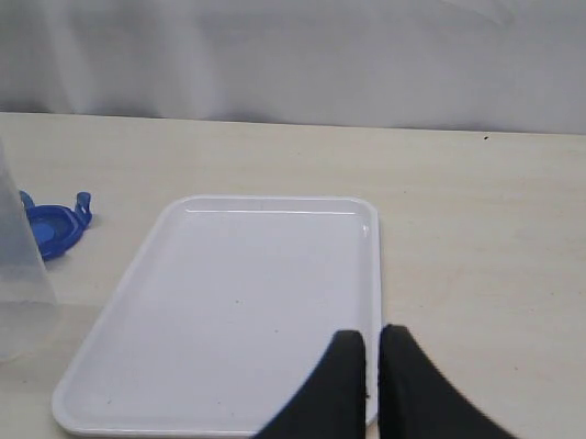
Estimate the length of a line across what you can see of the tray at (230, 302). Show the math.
Actual span ≈ 20.0 cm
Edges: (100, 315), (381, 319)
Apparent span = √((381 - 100)² + (319 - 315)²) = 281 px
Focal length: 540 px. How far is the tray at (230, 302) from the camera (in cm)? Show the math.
Depth = focal length × actual span / apparent span = 540 × 20.0 / 281 = 38.4 cm
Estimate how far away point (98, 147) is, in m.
0.665
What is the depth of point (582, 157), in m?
0.634
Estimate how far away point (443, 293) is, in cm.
43.0
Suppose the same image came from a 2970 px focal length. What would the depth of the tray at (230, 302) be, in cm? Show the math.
Depth = focal length × actual span / apparent span = 2970 × 20.0 / 281 = 211.4 cm
